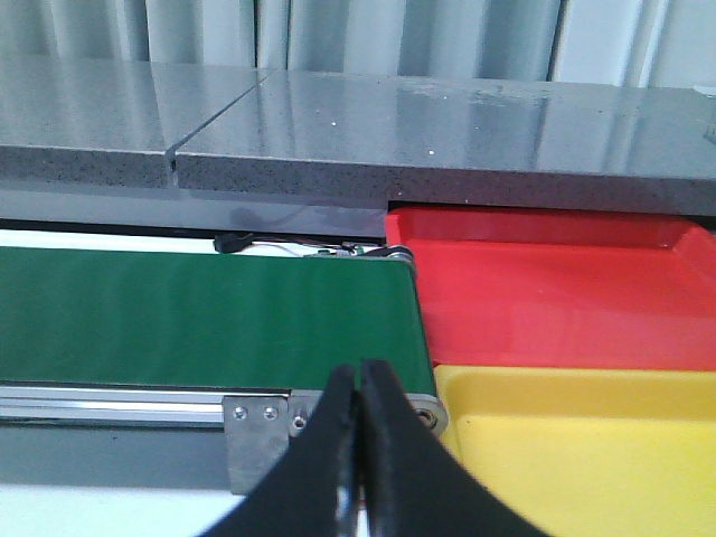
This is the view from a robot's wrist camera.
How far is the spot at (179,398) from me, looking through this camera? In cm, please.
28.3 cm

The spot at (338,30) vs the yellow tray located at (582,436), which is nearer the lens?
the yellow tray located at (582,436)

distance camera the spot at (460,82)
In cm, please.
103.8 cm

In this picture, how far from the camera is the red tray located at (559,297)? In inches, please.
19.6 in

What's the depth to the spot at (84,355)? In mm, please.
301 mm

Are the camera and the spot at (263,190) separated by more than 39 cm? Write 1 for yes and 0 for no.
1

